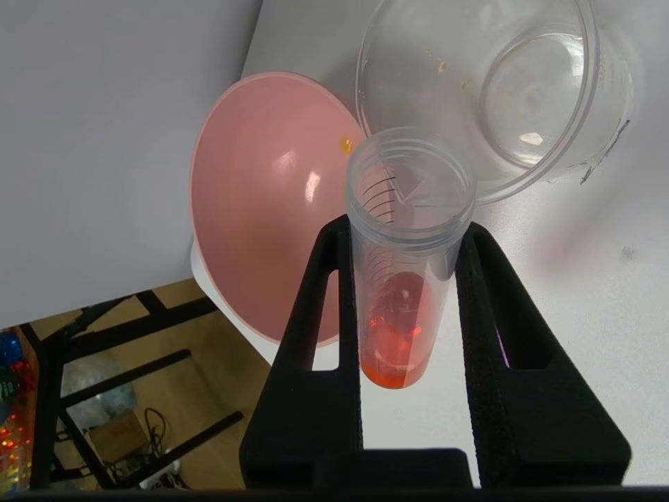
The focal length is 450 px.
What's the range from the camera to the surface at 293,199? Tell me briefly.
Roughly 0.317m.

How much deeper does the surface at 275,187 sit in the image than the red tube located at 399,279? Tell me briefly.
Looks like 0.198m.

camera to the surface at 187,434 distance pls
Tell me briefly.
Depth: 2.095m.

